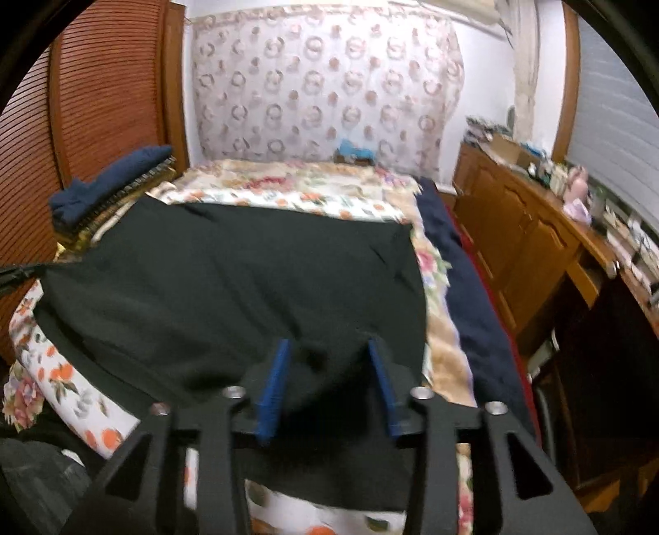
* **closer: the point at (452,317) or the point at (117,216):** The point at (117,216).
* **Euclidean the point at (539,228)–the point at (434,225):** 0.62 metres.
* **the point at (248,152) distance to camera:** 1.87 metres.
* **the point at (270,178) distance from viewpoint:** 1.08 metres.
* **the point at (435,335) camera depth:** 0.50 metres.
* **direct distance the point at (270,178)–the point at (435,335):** 0.95 metres.
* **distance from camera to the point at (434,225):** 0.84 metres.
